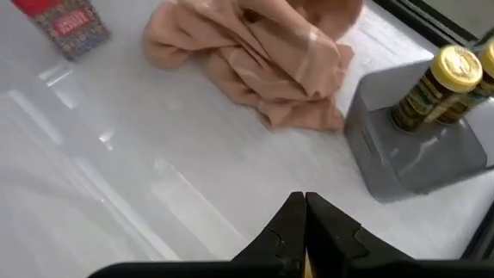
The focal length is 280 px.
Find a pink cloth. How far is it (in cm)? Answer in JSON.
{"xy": [278, 61], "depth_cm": 30.6}
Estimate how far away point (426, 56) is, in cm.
42.8
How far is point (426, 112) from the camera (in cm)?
32.5
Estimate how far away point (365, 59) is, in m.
0.412
